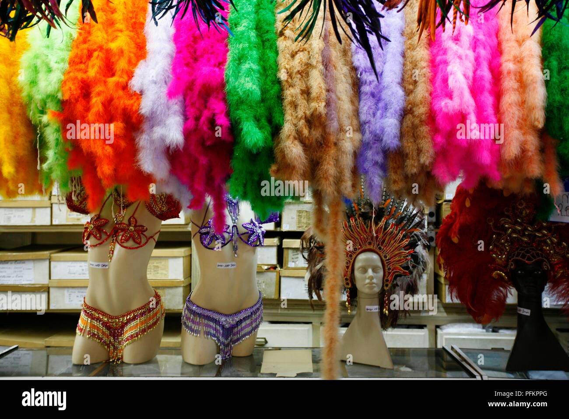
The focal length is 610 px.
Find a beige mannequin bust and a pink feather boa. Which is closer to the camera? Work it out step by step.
Beige mannequin bust: at (121, 288), depth ≈ 221.5 cm
Pink feather boa: at (202, 114), depth ≈ 172.6 cm
Compare the depths: 172.6 < 221.5
Closer: pink feather boa
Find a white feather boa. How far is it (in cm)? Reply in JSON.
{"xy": [159, 107], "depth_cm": 171.9}
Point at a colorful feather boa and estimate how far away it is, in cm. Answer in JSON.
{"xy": [339, 175], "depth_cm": 175.8}
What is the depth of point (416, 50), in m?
1.77
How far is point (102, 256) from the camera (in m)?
2.21
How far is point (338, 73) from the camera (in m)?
1.76
